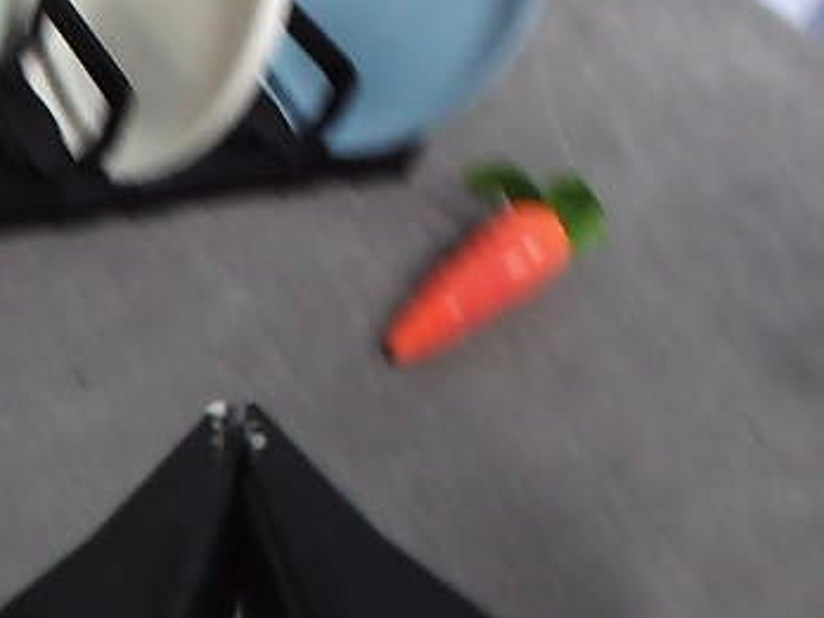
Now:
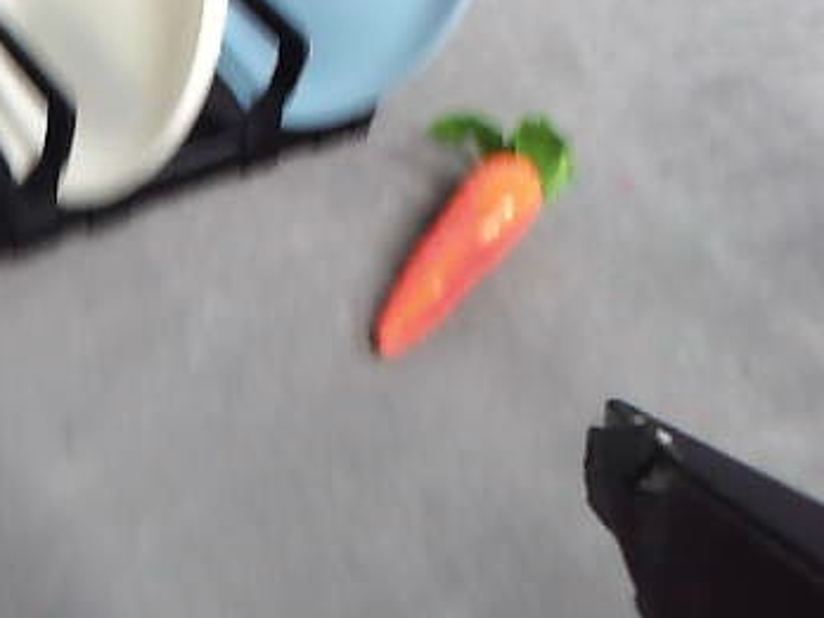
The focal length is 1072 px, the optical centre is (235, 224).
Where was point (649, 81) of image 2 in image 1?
[687, 174]
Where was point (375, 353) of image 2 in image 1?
[386, 358]
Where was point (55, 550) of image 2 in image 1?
[54, 471]
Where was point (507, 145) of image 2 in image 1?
[541, 197]
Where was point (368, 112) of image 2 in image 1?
[405, 147]
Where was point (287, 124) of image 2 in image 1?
[327, 149]
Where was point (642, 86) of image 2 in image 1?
[680, 177]
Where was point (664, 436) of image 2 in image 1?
on the gripper
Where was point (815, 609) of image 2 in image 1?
on the gripper
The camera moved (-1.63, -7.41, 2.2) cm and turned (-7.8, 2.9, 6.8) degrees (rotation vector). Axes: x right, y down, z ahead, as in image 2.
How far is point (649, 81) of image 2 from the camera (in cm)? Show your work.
Match in image 1: (687, 174)
Lens distortion: small
With the camera's turn undone = (687, 174) rotated by (7.8, -2.9, -6.8) degrees = (615, -22)
Shift in y = -22 - 81 = -103 px
Pixels from centre = -22 - 224 = -246 px
Depth = (focal length * move down - pixels from centre * move ahead) / shift = (1072 * (-7.41) - (-246) * 2.2) / (-103) = (-7943.52 - (-541.2)) / (-103) = -7402.32 / (-103) = 71.9 cm
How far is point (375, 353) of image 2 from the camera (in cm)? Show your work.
Match in image 1: (386, 358)
Lens distortion: small
With the camera's turn undone = (386, 358) rotated by (7.8, -2.9, -6.8) degrees = (336, 196)
Shift in y = 196 - 353 = -157 px
Pixels from centre = 196 - 224 = -28 px
Depth = (focal length * move down - pixels from centre * move ahead) / shift = (1072 * (-7.41) - (-28) * 2.2) / (-157) = (-7943.52 - (-61.6)) / (-157) = -7881.92 / (-157) = 50.2 cm
